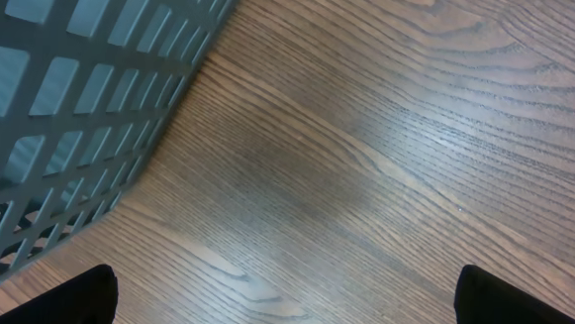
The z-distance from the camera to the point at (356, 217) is 28.2 centimetres.
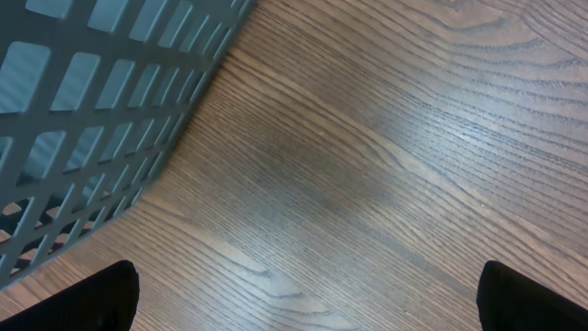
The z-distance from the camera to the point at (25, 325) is 6.2 centimetres.
